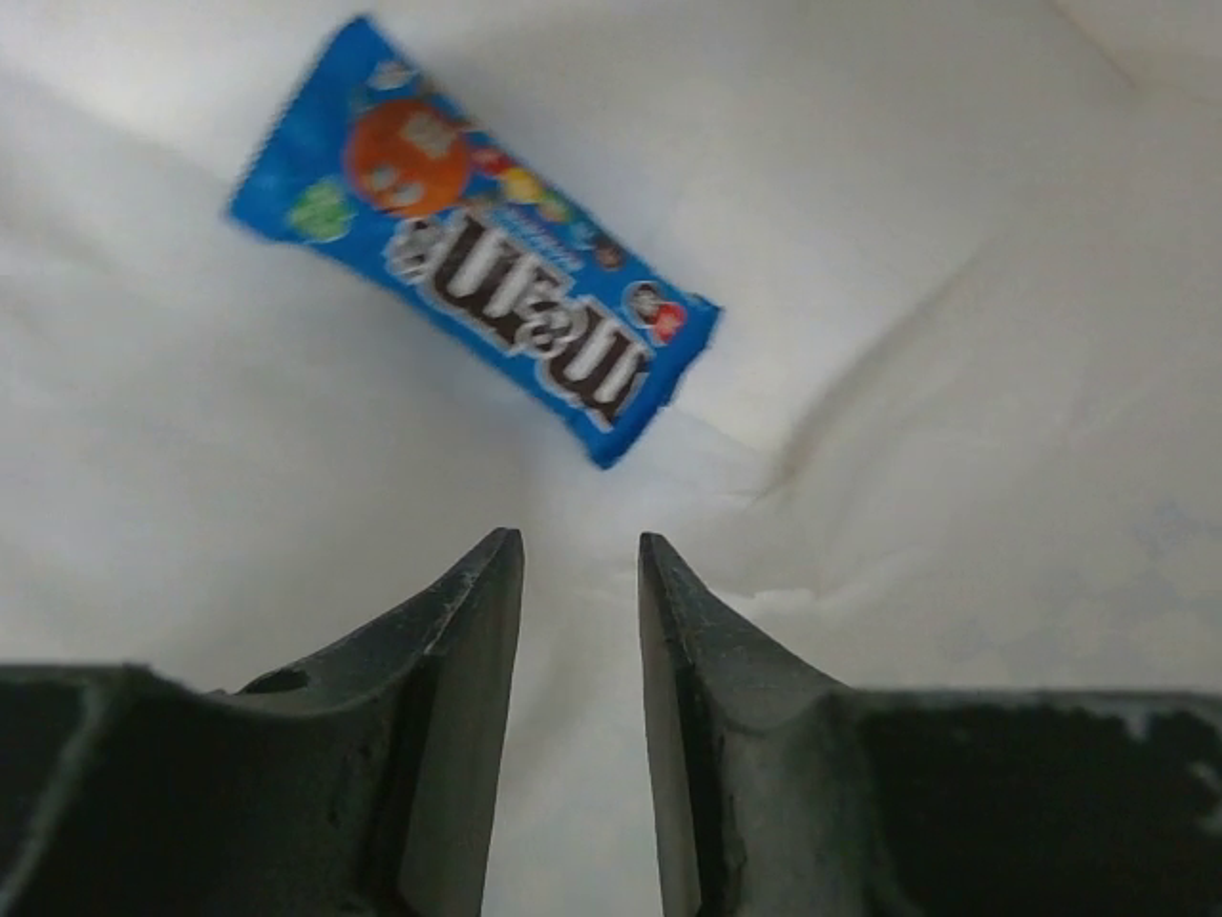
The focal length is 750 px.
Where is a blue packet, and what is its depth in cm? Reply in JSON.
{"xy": [375, 172], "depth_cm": 18.7}
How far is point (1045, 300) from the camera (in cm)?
34.8
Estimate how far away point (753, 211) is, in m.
0.283
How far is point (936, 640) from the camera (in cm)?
27.9
